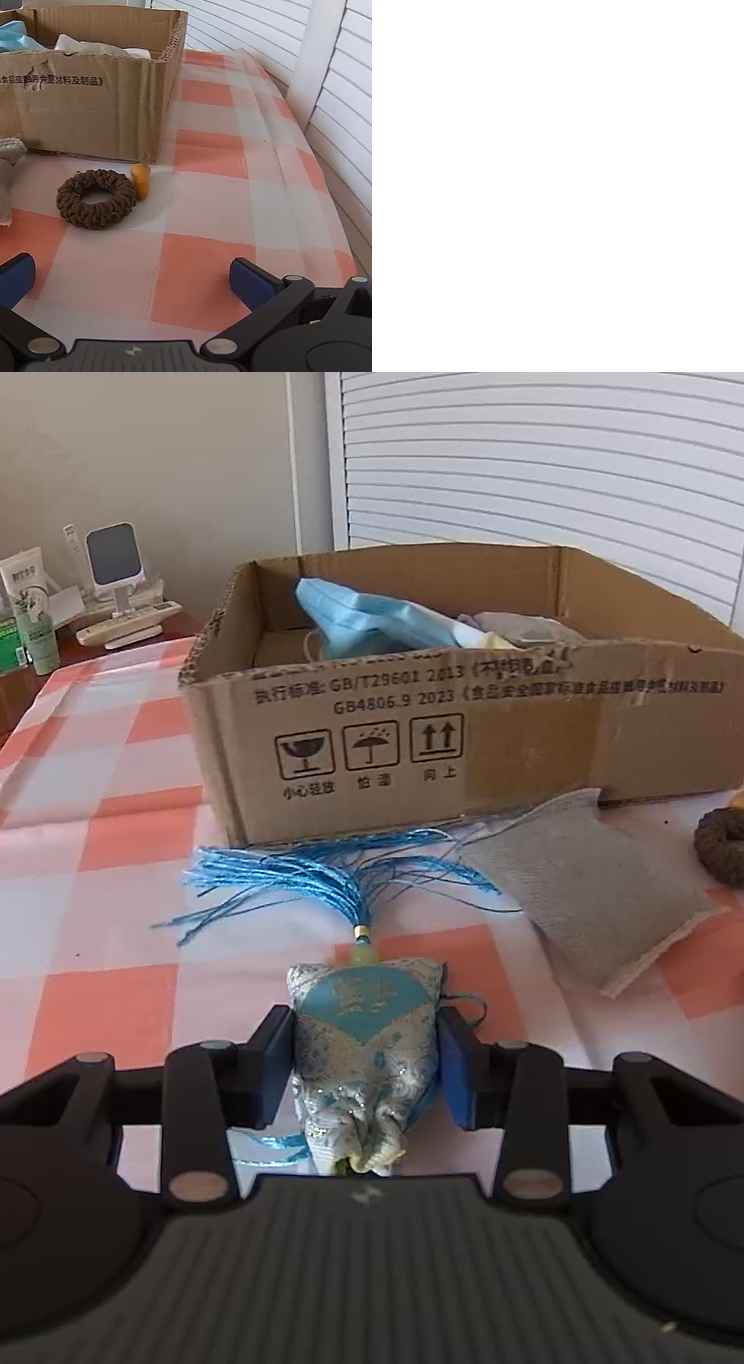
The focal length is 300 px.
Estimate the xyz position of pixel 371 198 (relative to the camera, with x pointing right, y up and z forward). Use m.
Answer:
(0.201, -0.013, 0.280)

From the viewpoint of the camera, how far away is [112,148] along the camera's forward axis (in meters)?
0.20

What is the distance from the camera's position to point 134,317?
5.14 inches

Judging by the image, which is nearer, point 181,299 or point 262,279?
point 262,279

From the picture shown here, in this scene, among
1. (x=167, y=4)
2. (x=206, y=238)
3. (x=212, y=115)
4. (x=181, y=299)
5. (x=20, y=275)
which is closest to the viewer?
(x=20, y=275)

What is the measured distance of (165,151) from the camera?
22.9cm

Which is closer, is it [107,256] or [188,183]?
[107,256]

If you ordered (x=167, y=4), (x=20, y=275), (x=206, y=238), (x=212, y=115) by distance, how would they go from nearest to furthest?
(x=20, y=275), (x=206, y=238), (x=212, y=115), (x=167, y=4)

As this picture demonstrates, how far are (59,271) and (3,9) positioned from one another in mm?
749

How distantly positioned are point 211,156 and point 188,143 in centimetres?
2.3

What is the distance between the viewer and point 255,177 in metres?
0.22

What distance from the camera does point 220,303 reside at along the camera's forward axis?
0.14m

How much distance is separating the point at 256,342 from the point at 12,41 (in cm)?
31.9

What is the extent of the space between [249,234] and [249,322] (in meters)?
0.11

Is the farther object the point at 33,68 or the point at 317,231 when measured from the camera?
the point at 317,231

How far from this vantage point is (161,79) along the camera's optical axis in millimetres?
166

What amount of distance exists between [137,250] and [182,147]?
0.10m

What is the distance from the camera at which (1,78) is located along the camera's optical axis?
0.16 meters

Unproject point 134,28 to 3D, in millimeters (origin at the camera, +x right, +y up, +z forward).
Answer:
(-62, 212, 363)

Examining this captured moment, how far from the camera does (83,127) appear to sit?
18.8 centimetres

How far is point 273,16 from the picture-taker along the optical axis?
408 mm

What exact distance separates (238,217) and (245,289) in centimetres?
7.4

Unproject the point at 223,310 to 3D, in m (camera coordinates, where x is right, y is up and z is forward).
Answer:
(0.020, -0.061, 0.140)
